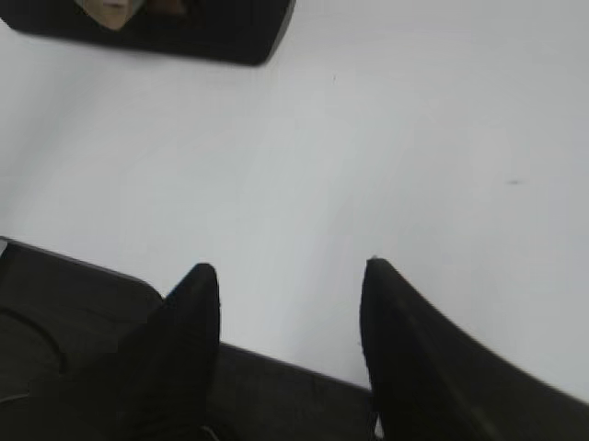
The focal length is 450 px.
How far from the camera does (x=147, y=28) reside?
41.8cm

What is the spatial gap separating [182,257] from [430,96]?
259 mm

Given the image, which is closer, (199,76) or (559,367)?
(559,367)

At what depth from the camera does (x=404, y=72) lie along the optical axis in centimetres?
42.4

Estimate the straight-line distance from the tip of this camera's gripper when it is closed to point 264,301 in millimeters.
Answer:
219

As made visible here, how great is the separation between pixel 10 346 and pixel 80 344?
0.187 m

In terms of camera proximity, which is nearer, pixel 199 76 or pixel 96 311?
pixel 199 76

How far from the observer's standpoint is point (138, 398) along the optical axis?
2.52 inches

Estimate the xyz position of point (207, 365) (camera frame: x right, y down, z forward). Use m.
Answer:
(-0.021, 0.037, 0.105)

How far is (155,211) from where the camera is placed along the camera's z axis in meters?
0.368

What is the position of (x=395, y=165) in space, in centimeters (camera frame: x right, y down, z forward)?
(8.3, -3.2, 38.1)

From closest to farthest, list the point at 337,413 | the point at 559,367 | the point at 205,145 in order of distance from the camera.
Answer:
the point at 559,367 < the point at 205,145 < the point at 337,413

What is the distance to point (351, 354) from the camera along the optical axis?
0.316 metres

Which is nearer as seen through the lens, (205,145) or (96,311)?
(205,145)

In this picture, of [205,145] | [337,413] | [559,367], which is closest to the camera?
[559,367]

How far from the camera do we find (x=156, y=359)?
75 millimetres

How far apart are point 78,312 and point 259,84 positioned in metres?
1.004

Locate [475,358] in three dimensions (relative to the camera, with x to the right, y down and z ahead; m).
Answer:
(0.030, 0.026, 0.076)

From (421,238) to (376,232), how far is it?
0.035 m

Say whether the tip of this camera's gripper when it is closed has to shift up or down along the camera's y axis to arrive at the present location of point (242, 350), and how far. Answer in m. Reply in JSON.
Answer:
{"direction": "down", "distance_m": 0.079}

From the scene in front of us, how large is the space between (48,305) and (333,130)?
109.7cm

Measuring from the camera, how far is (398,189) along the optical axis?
1.218ft

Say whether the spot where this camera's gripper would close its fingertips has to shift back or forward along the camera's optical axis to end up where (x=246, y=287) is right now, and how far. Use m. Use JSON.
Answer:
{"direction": "forward", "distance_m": 0.218}

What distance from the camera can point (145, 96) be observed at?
419mm

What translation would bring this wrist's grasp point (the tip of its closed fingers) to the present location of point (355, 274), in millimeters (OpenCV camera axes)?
(46, 28, 220)

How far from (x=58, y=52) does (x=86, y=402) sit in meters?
0.466

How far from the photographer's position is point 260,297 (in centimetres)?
33.5
